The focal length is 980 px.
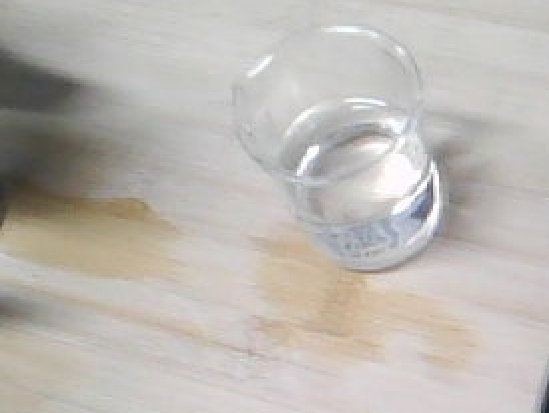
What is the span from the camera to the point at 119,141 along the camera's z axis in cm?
34.2

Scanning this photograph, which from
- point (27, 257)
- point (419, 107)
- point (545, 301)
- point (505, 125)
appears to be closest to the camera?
point (419, 107)

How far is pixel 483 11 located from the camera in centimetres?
32.8

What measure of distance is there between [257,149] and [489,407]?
0.09 metres

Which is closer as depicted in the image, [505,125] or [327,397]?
[327,397]

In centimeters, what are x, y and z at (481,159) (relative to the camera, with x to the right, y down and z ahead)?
(6.4, -1.5, 30.1)

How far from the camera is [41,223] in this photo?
0.33 m

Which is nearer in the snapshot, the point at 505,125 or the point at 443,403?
the point at 443,403

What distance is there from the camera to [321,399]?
27.7 centimetres

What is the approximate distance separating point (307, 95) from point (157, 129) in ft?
0.26

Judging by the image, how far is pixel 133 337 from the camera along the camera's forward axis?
0.30 metres

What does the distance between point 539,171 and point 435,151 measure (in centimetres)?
3.4

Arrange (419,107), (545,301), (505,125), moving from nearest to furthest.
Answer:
(419,107) < (545,301) < (505,125)

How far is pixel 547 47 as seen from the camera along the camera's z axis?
0.31 m

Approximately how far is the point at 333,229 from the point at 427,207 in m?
0.03

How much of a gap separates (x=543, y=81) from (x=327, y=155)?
0.257 ft

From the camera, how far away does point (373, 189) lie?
10.02 inches

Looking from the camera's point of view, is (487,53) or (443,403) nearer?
(443,403)

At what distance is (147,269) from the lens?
1.031 ft

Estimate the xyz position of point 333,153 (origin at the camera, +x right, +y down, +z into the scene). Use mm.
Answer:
(17, -16, 287)

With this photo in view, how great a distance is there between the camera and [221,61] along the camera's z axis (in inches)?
13.69

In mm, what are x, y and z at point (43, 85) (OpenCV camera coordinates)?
(-80, -42, 363)

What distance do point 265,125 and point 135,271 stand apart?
75 mm
